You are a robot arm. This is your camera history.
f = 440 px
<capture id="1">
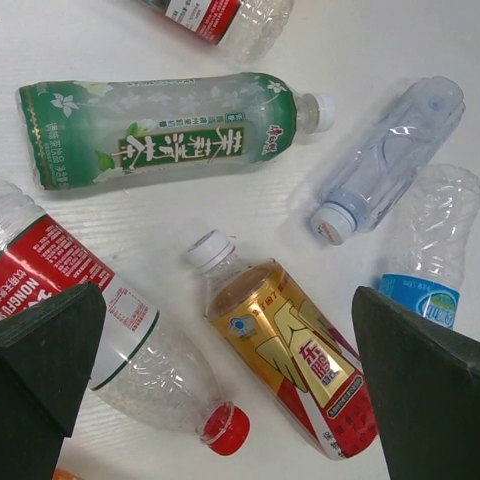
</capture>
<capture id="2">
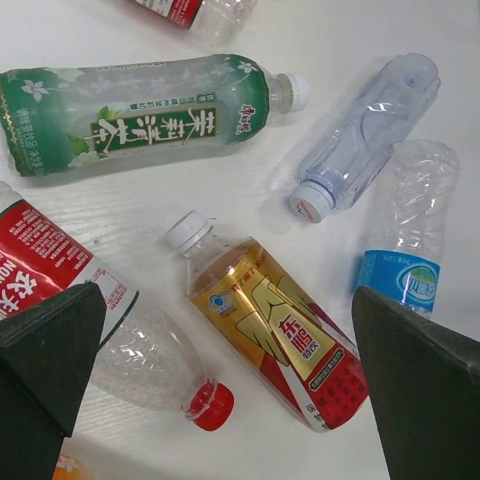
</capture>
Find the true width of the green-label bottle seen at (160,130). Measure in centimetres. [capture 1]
5.8
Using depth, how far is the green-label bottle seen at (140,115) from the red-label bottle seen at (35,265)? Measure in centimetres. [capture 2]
11.0
